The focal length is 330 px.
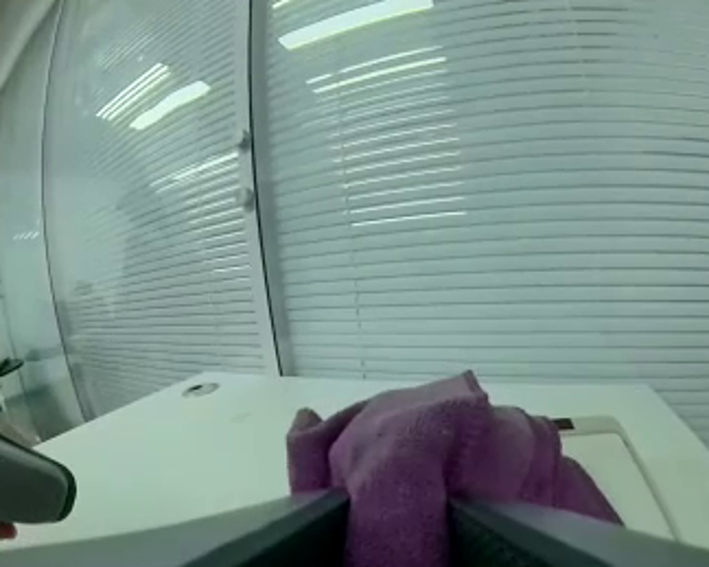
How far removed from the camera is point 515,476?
9.5 centimetres

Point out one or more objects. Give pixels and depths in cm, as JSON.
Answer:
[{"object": "cloth", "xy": [423, 467], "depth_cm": 9.3}]

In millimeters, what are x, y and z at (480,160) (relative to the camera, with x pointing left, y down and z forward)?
(-179, -182, 449)

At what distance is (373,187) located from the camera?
1.718ft

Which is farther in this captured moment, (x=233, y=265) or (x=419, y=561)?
(x=233, y=265)

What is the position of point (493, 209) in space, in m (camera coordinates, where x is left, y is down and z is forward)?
(-0.199, -0.111, 0.450)

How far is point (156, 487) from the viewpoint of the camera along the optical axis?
0.281 meters

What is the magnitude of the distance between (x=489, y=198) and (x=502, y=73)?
190 mm

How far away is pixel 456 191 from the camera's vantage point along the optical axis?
0.469 meters

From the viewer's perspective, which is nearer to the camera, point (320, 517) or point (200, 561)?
point (200, 561)

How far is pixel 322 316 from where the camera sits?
0.591 meters

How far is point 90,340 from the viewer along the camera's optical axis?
0.988 metres

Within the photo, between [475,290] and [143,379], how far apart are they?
921 mm

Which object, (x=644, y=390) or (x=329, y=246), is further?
(x=329, y=246)

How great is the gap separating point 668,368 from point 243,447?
0.604 m

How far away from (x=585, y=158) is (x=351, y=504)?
1.645 feet

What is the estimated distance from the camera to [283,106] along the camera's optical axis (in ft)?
1.882

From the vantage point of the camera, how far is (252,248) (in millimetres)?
602
